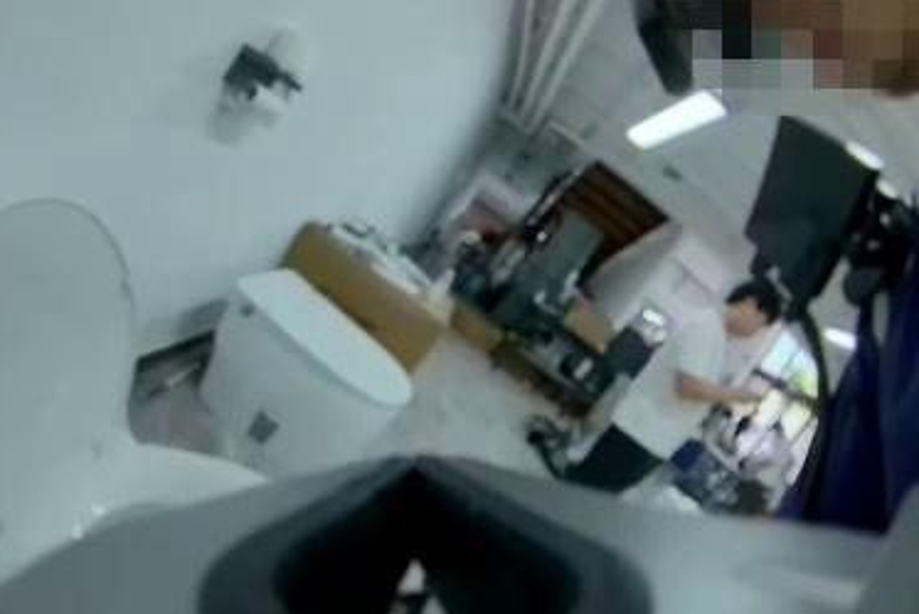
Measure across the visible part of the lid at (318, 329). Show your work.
Real size ≈ 64.9 cm
Edge pixels: (255, 275), (405, 403)
Apparent size = √((405 - 255)² + (403 - 275)²) = 197 px
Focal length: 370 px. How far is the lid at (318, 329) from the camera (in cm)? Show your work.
Distance = focal length × real size / apparent size = 370 × 64.9 / 197 = 121.9 cm
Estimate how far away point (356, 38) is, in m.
1.020
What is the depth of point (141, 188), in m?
0.709
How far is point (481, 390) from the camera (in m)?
2.997
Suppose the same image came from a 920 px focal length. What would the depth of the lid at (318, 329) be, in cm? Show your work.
Distance = focal length × real size / apparent size = 920 × 64.9 / 197 = 303.1 cm
